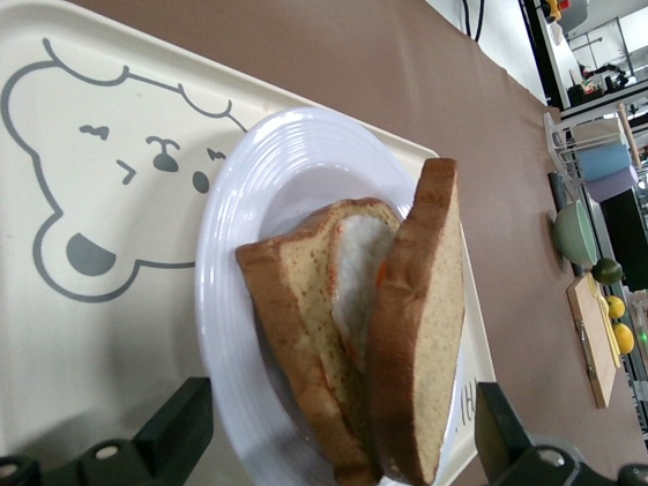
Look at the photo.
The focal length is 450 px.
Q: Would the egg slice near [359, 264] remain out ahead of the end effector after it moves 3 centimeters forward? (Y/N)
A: Y
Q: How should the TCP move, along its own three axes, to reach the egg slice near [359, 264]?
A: right 0.4 centimeters / up 4.4 centimeters / forward 5.4 centimeters
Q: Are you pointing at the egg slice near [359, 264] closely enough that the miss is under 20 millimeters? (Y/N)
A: N
